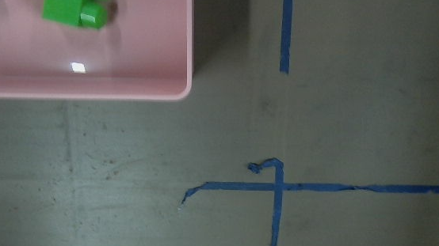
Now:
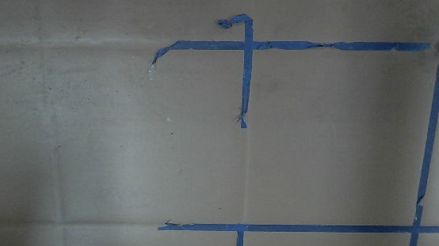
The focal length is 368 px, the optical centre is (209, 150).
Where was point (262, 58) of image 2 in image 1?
[293, 198]
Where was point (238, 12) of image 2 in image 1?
[268, 156]
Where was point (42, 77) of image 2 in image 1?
[73, 212]
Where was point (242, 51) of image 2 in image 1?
[272, 192]
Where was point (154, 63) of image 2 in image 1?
[183, 202]
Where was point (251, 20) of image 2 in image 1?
[282, 163]
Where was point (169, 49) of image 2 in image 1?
[198, 189]
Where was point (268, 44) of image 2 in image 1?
[299, 186]
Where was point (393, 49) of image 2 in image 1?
[429, 192]
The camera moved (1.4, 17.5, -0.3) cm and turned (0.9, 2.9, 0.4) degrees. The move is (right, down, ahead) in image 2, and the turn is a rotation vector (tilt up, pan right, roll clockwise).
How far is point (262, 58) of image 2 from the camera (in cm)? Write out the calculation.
In image 1: (293, 198)
Lens distortion: small
Without the rotation = (293, 198) rotated by (-0.9, -2.9, -0.4) degrees = (274, 203)
Parallax in y = 203 - 58 = 145 px
Pixels from centre = 203 - 150 = 53 px
Depth = (focal length * move down - pixels from centre * move ahead) / parallax = (368 * 17.5 - 53 * (-0.3)) / 145 = (6440 - (-15.9)) / 145 = 6455.9 / 145 = 44.5 cm
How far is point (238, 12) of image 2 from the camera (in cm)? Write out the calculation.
In image 1: (268, 156)
Lens distortion: small
Without the rotation = (268, 156) rotated by (-0.9, -2.9, -0.4) degrees = (249, 161)
Parallax in y = 161 - 12 = 149 px
Pixels from centre = 161 - 150 = 11 px
Depth = (focal length * move down - pixels from centre * move ahead) / parallax = (368 * 17.5 - 11 * (-0.3)) / 149 = (6440 - (-3.3)) / 149 = 6443.3 / 149 = 43.2 cm
